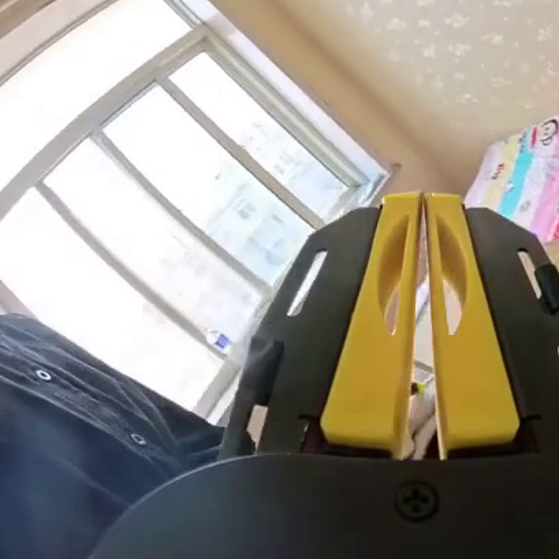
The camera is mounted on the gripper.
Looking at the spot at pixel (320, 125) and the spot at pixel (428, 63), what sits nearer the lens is the spot at pixel (428, 63).
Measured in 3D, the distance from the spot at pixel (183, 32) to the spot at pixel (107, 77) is 1.9 ft.
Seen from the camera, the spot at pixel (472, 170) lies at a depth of 6.7 ft.
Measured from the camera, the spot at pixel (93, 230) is 6.6 ft away.
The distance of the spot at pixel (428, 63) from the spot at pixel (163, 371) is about 6.9 ft.
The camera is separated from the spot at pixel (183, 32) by 7.3 ft.
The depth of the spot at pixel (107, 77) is 6.8 ft.
